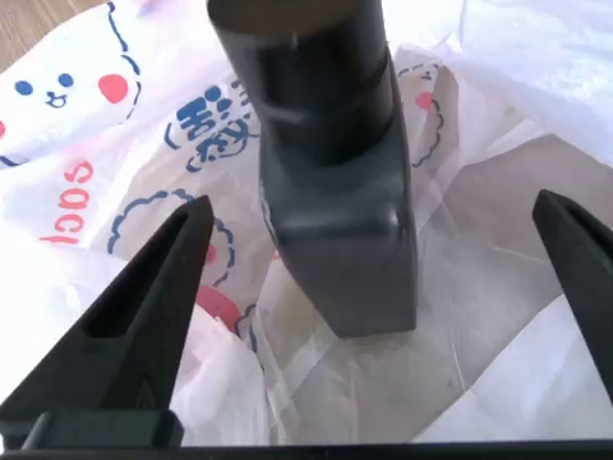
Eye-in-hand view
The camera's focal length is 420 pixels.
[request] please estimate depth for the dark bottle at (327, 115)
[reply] 7.7 centimetres
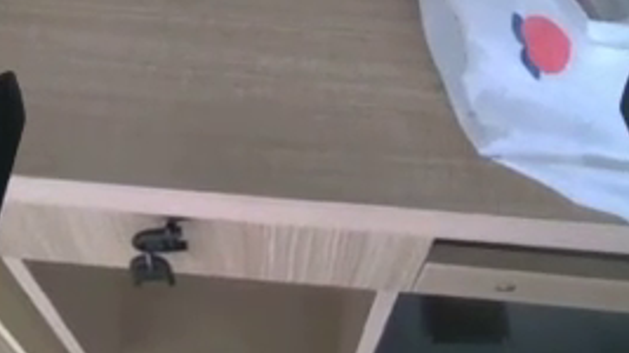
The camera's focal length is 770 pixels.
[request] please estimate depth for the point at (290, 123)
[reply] 39.2 centimetres
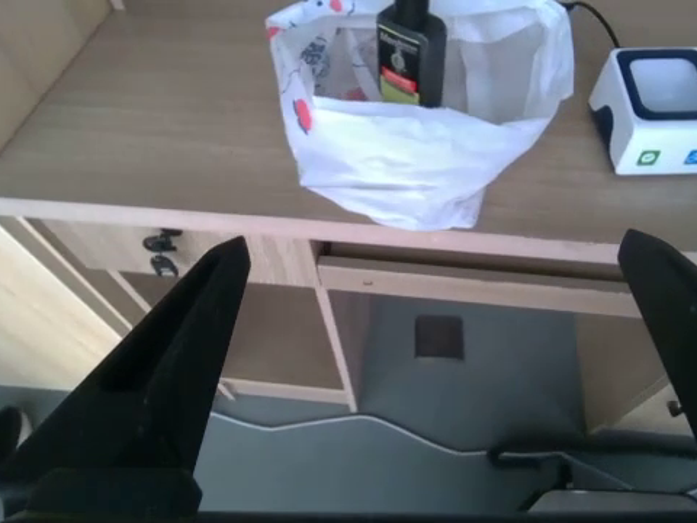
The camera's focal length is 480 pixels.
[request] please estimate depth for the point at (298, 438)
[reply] 101.8 centimetres
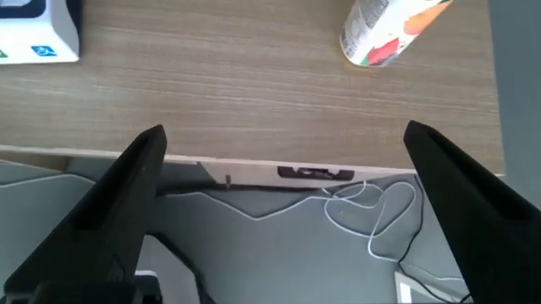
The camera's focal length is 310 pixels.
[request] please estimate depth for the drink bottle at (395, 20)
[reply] 25.4 centimetres
